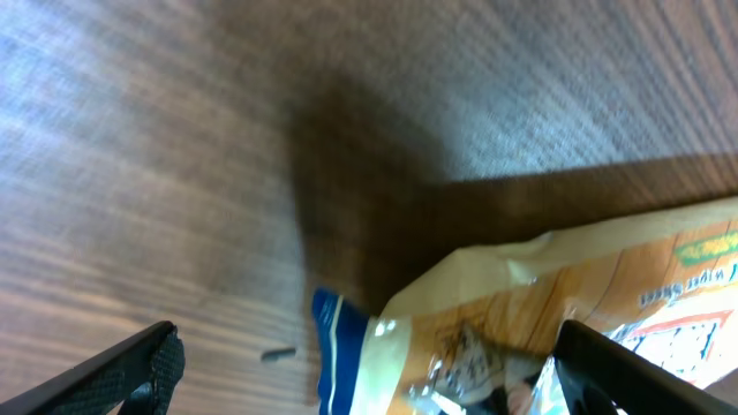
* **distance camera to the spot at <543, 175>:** 104 millimeters
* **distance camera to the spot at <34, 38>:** 61 millimeters
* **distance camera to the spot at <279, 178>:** 88 millimeters
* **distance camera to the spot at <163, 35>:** 64 millimeters
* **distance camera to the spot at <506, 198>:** 107 millimeters
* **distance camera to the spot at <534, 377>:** 95 millimeters
